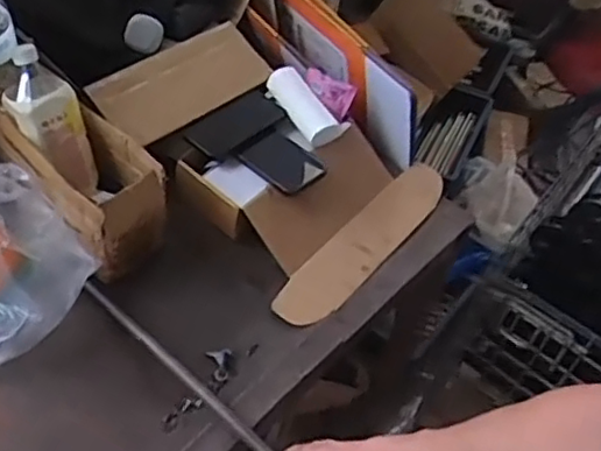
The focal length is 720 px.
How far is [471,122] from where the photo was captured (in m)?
2.346

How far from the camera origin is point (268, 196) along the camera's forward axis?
98.7 cm

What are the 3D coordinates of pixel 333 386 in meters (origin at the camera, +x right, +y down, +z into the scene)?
(0.062, 0.307, 1.411)

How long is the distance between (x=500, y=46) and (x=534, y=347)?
1817 millimetres

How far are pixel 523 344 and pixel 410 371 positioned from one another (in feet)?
1.764

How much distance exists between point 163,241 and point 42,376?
0.223m

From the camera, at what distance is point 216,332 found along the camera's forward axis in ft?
3.045

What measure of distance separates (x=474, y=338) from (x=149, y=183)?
68.5 cm

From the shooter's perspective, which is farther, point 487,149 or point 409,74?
point 487,149

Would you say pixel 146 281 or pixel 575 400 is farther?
pixel 146 281

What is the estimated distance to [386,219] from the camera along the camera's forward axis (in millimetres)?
1067

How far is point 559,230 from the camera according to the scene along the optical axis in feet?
4.289

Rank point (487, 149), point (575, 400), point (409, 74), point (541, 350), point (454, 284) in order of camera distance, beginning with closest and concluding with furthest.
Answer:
point (575, 400) < point (541, 350) < point (454, 284) < point (409, 74) < point (487, 149)

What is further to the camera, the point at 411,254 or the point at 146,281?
the point at 411,254

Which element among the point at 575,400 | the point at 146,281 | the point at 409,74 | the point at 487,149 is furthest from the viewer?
the point at 487,149

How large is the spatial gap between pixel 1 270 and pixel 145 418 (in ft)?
0.819

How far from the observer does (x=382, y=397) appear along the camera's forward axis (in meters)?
1.604

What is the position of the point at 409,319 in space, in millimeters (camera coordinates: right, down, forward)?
(263, 228, 1797)

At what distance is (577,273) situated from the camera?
4.280 feet

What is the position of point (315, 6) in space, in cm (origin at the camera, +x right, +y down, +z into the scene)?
(2.3, -35.8, 116.7)

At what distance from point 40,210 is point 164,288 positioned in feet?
0.672

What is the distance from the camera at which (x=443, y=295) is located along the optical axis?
1.817 m

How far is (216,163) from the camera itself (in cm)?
101.9
